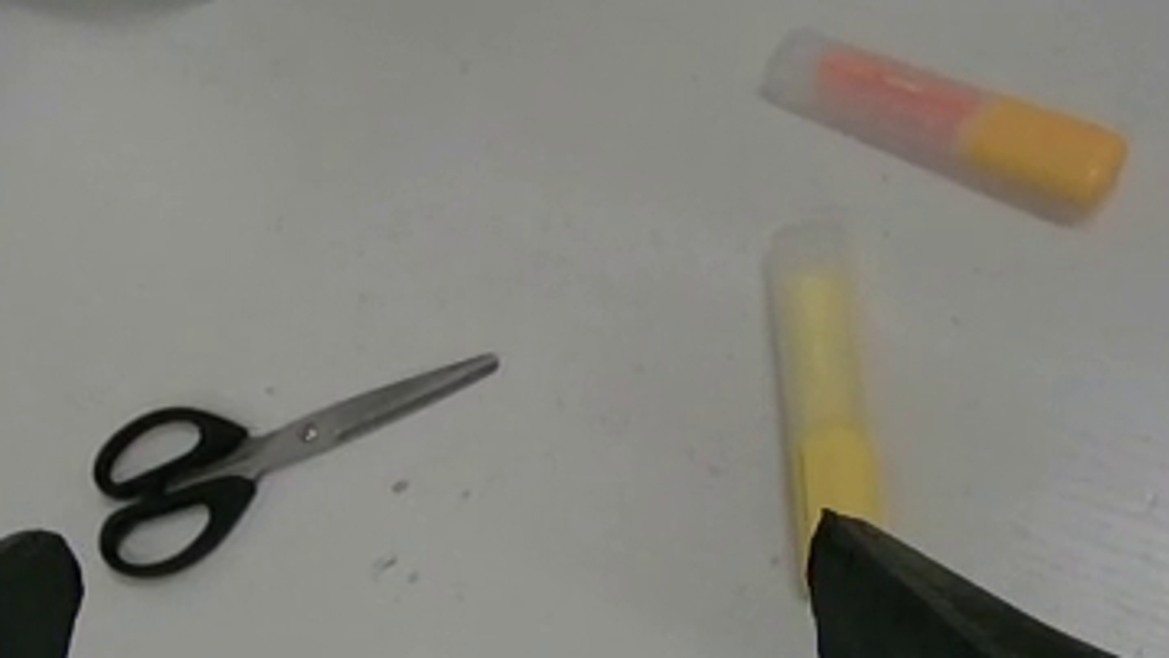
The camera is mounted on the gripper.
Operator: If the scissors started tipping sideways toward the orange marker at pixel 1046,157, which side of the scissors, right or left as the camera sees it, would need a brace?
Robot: right
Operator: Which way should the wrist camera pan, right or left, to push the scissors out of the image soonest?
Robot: right
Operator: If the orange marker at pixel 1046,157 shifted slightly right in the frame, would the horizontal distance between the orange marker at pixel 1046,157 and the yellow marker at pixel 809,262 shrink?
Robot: no
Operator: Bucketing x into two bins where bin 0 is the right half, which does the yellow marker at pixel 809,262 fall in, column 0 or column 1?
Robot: column 0
